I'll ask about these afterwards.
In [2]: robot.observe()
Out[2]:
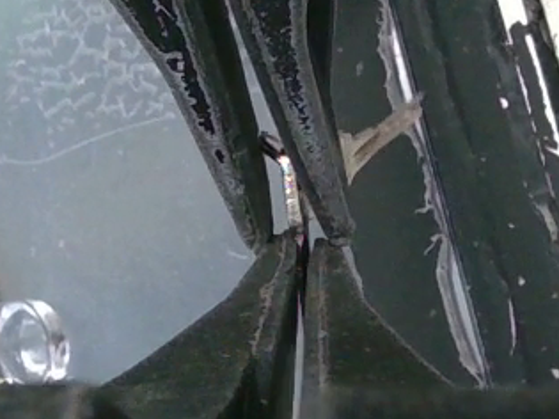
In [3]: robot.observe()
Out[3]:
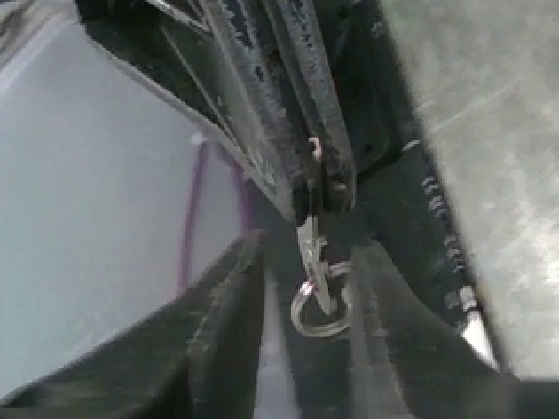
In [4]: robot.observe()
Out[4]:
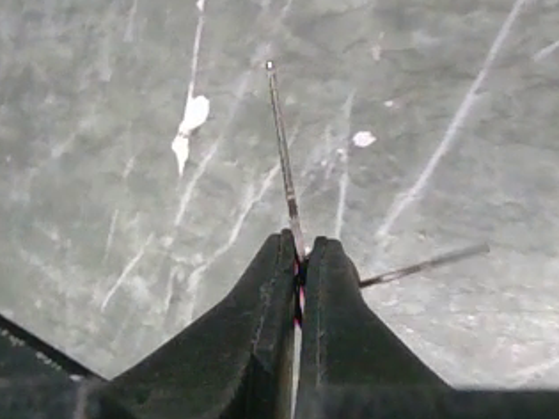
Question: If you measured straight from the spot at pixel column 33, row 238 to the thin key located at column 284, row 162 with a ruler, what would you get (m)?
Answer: 0.164 metres.

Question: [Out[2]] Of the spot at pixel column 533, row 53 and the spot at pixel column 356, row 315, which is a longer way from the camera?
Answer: The spot at pixel column 533, row 53.

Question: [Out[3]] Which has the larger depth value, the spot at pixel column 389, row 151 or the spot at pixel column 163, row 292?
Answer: The spot at pixel column 163, row 292.

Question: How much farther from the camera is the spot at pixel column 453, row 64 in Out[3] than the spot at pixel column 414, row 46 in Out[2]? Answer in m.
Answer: 0.059 metres.

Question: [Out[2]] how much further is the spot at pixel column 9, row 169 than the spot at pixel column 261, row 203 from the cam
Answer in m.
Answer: 0.444 metres.

